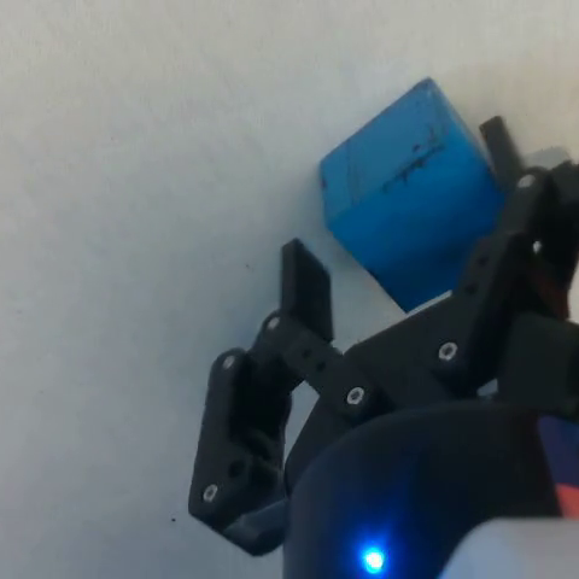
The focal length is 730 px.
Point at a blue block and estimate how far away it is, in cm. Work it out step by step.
Pixel: (410, 187)
Endpoints: (350, 253), (479, 151)
Apparent size = sqrt((479 - 350)^2 + (253 - 151)^2) = 164 px
Actual size: about 5.0 cm
Depth = focal length * actual size / apparent size = 730 * 5.0 / 164 = 22.3 cm
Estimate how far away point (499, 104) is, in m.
0.256
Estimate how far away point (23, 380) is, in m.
0.327
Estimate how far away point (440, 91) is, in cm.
24.4
